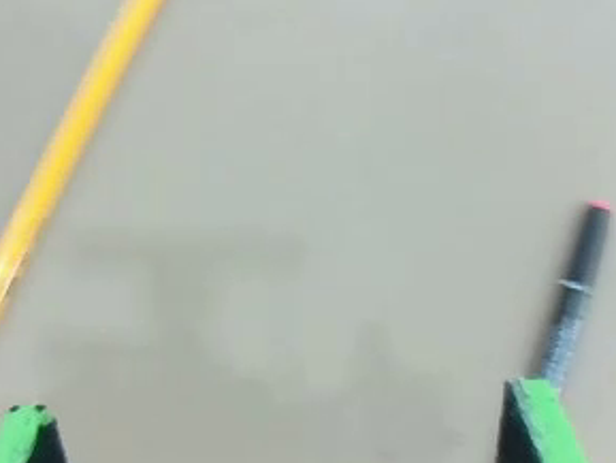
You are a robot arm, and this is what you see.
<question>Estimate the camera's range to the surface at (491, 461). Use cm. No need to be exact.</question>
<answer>27</answer>
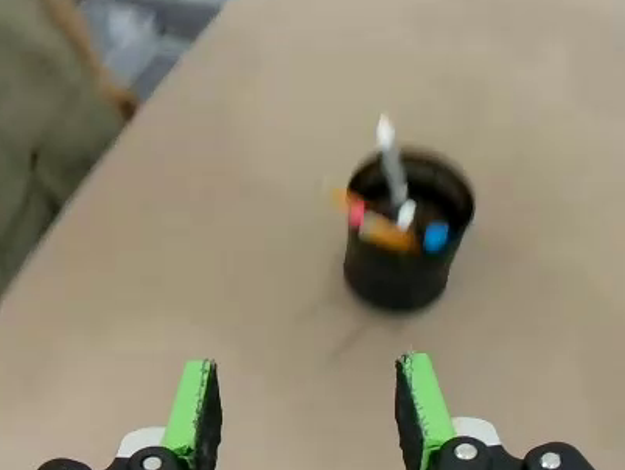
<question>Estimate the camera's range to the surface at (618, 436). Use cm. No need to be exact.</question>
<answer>35</answer>
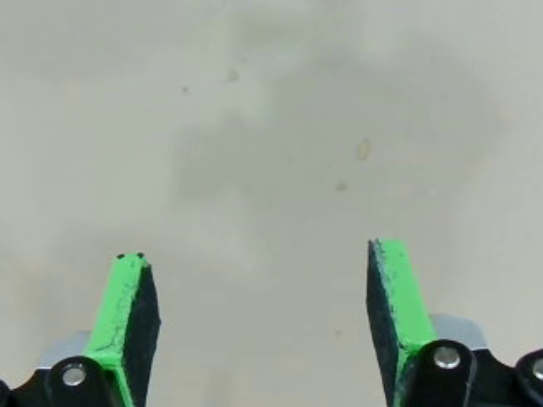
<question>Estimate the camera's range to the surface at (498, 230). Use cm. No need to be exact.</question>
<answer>33</answer>
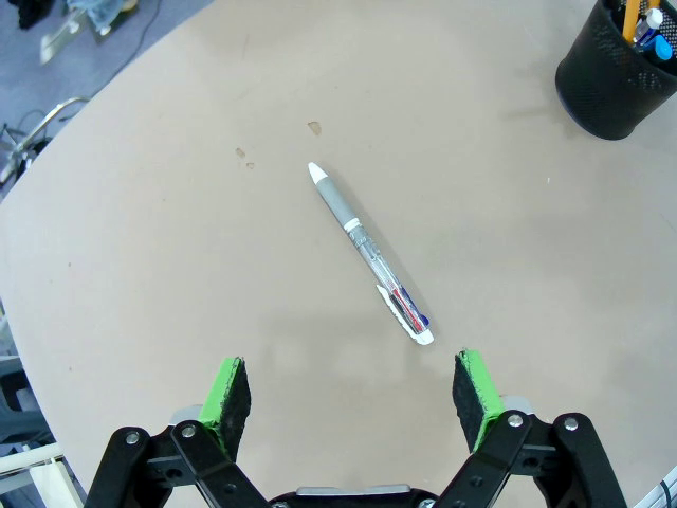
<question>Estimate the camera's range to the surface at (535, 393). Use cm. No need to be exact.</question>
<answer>22</answer>
